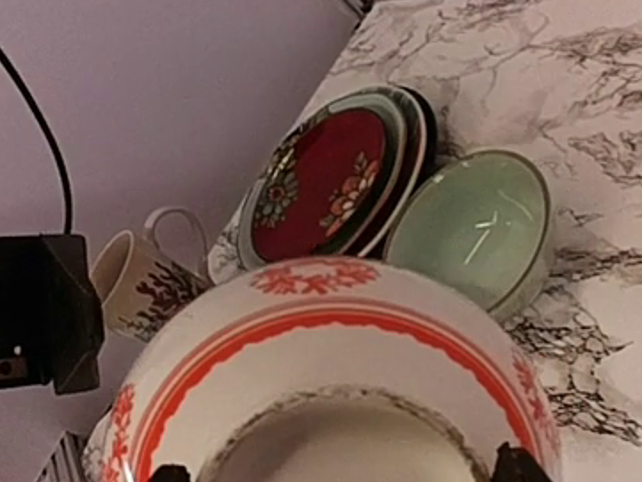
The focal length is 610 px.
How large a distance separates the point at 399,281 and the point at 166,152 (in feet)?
2.183

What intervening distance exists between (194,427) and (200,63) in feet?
2.289

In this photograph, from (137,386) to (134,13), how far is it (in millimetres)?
663

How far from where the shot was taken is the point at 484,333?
0.121 m

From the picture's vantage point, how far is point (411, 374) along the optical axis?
105 mm

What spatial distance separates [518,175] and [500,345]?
0.250 metres

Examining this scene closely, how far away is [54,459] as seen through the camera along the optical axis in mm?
769

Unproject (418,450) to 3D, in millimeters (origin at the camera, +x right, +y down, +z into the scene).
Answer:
(16, 34, 95)

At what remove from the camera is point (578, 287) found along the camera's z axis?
34.6 centimetres

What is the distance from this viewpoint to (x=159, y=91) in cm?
72.4

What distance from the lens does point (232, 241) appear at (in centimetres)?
71.0

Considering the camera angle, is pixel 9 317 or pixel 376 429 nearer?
pixel 376 429

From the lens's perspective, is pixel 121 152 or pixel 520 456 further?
pixel 121 152

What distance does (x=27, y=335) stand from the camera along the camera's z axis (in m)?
0.244

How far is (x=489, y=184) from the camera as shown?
376 millimetres

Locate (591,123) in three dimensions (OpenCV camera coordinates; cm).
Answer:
(19.0, -8.0, 39.7)

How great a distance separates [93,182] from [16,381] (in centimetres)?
50.9

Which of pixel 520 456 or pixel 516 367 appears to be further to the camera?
pixel 516 367

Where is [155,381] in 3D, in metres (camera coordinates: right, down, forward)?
(-0.034, 0.029, 0.121)

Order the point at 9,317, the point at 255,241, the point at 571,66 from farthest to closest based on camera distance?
the point at 255,241, the point at 571,66, the point at 9,317

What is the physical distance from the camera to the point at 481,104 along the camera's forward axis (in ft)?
1.628

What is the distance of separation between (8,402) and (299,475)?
0.780 m

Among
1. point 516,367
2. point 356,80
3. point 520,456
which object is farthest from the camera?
point 356,80
